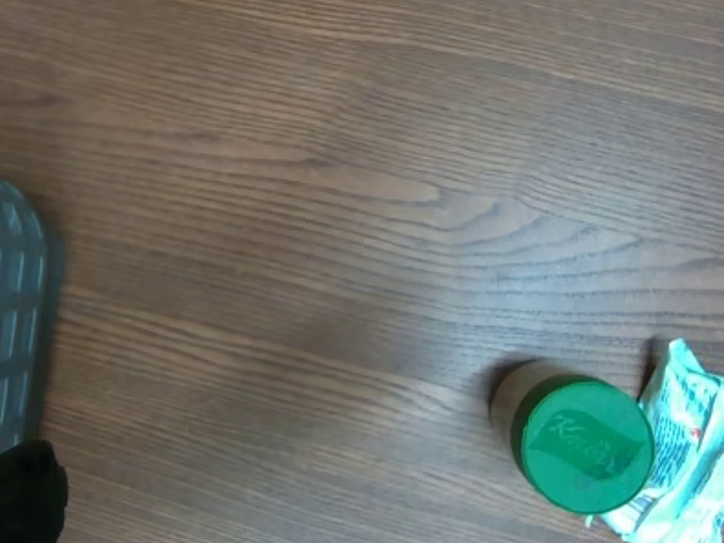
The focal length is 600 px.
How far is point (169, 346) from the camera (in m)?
0.38
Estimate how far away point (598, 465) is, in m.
0.29
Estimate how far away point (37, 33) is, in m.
0.40
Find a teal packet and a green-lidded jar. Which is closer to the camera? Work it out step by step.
Teal packet: pixel (712, 415), depth ≈ 33.6 cm
Green-lidded jar: pixel (569, 421), depth ≈ 29.3 cm
Depths: 29.3 < 33.6
Closer to the camera: green-lidded jar
